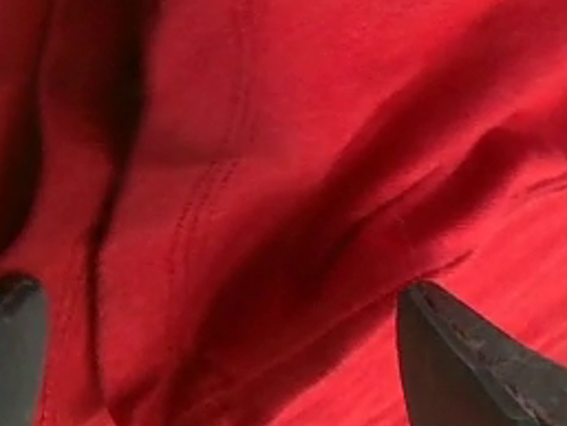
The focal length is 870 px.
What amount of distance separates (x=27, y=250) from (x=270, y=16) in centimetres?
5.4

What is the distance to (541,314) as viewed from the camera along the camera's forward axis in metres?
0.386

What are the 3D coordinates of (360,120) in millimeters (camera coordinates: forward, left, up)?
(177, -16, 19)

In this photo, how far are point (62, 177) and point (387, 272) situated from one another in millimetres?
74

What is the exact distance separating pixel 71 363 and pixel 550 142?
0.441 ft

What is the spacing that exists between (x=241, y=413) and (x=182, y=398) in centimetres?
1.4

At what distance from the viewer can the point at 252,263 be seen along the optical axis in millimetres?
189

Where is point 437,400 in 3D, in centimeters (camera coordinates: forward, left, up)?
(12.1, -2.1, -2.6)

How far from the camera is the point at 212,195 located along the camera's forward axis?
0.159m

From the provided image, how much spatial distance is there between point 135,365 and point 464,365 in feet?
0.321

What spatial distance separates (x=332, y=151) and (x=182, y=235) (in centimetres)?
3.6

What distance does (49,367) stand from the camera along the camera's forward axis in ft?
0.549

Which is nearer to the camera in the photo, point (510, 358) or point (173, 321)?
point (510, 358)

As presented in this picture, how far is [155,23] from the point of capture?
117 mm

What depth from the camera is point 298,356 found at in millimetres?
179

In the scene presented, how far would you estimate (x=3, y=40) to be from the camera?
114 millimetres

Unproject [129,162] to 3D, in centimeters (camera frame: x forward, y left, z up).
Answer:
(13.5, 2.4, 0.8)

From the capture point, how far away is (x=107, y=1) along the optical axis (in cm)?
11.7

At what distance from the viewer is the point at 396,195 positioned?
18.9 cm
